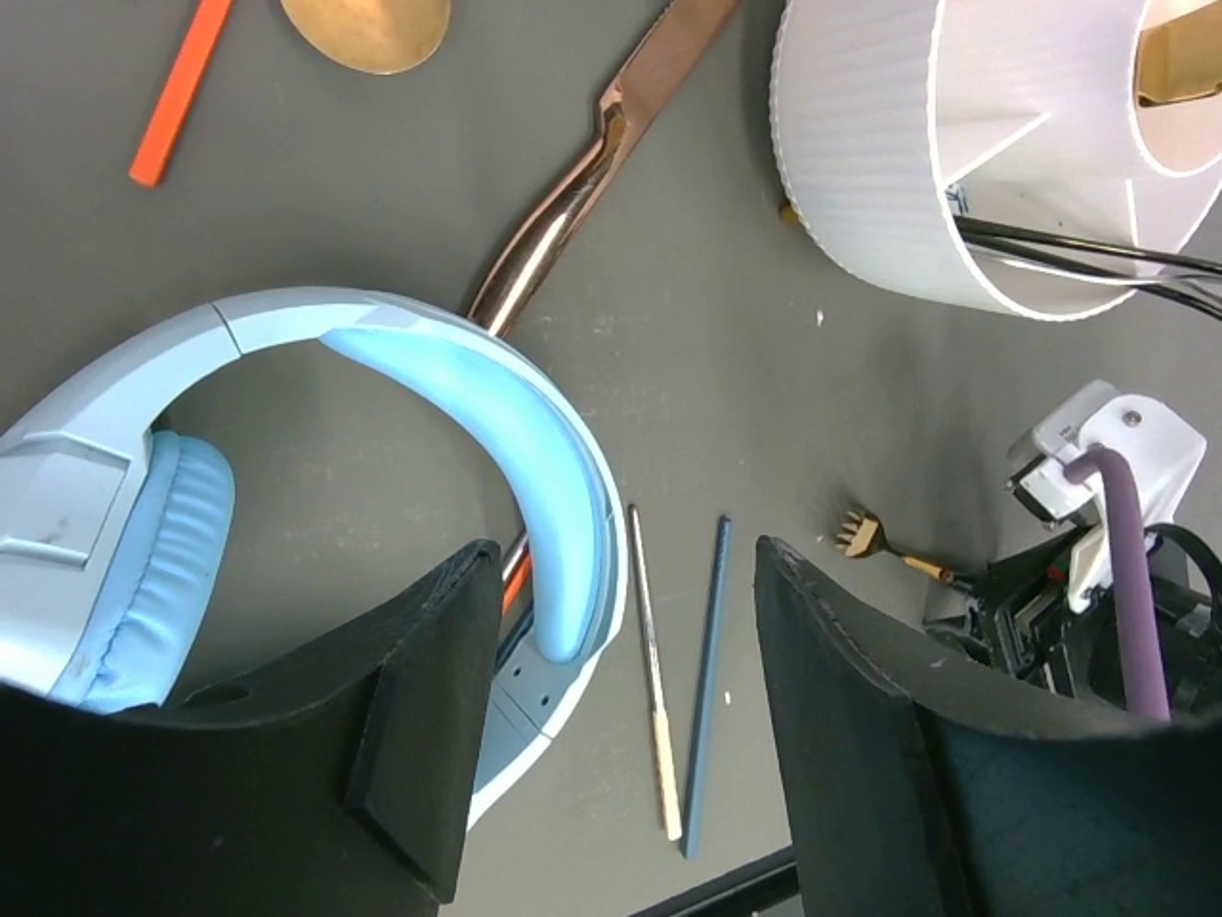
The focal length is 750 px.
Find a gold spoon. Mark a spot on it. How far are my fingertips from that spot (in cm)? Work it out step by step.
Where the fingertips would meet: at (625, 556), depth ≈ 14.9 cm
Gold spoon: at (375, 37), depth ≈ 19.9 cm
Forward = object depth - fingertip depth = 19.9 - 14.9 = 5.0 cm
Right of the fingertips ≈ -6.7 cm
Down from the fingertips ≈ -13.3 cm
Total distance = sqrt(forward^2 + right^2 + down^2) = sqrt(5.0^2 + (-6.7)^2 + (-13.3)^2) = 15.7 cm
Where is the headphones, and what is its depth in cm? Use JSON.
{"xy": [117, 511], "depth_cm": 16.5}
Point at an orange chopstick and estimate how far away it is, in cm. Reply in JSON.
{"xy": [184, 77], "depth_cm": 20.0}
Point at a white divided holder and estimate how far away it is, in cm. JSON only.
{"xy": [923, 113], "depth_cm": 19.6}
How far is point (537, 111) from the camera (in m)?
0.245
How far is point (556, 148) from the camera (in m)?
0.251
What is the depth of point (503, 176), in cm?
24.7
